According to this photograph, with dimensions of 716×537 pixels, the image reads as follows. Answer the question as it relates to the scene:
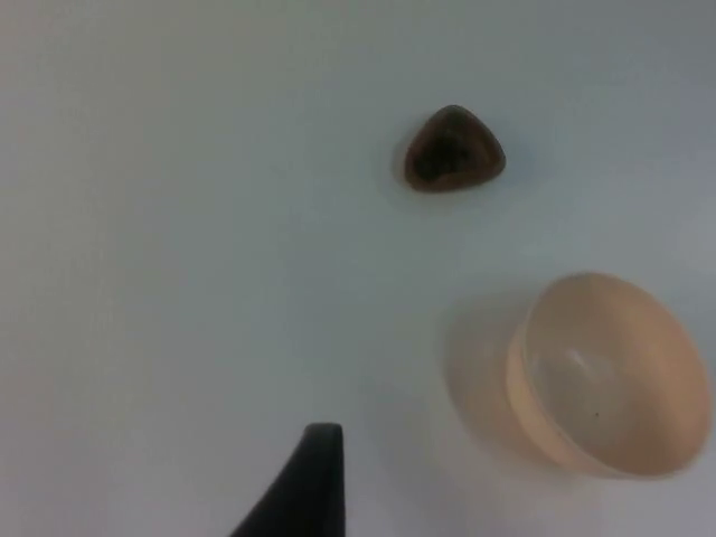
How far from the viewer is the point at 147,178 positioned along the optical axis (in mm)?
486

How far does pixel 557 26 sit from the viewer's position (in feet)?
2.441

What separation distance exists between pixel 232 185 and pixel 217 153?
30 millimetres

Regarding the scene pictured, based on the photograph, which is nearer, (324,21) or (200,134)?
(200,134)

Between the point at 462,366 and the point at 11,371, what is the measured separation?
0.291 metres

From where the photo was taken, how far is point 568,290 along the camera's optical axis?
1.598ft

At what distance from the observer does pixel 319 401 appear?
448mm

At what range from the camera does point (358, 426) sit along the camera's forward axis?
0.448m

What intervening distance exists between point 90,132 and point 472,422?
1.107 feet

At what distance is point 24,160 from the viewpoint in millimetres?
462

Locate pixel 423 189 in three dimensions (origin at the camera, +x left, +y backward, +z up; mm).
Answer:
(-49, -549, 73)

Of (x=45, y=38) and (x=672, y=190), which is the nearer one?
(x=45, y=38)

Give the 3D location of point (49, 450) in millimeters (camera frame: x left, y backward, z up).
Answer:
(172, -382, -93)

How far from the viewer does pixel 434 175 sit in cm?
55.1

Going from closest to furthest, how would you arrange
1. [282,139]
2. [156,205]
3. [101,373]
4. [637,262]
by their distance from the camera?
[101,373]
[156,205]
[282,139]
[637,262]

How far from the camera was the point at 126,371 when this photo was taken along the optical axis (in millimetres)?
417

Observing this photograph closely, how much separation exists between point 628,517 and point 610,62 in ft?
1.586

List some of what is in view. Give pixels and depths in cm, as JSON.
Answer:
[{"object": "bowl", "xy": [609, 375], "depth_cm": 52.5}]
